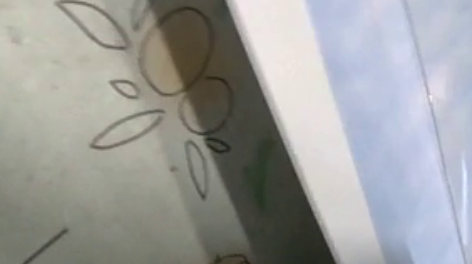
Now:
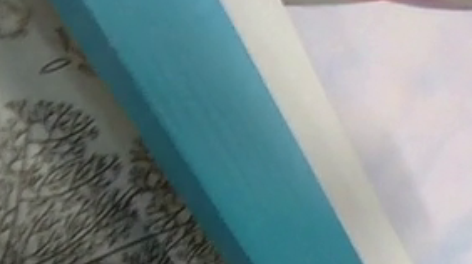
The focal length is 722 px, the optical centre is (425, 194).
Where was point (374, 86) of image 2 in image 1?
out of view
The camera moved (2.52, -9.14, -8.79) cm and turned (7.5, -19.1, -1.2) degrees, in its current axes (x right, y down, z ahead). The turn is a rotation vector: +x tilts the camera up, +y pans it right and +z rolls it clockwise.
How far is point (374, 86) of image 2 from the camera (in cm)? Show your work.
In image 1: out of view, so can't triangulate
Estimated depth ≈ 16.9 cm
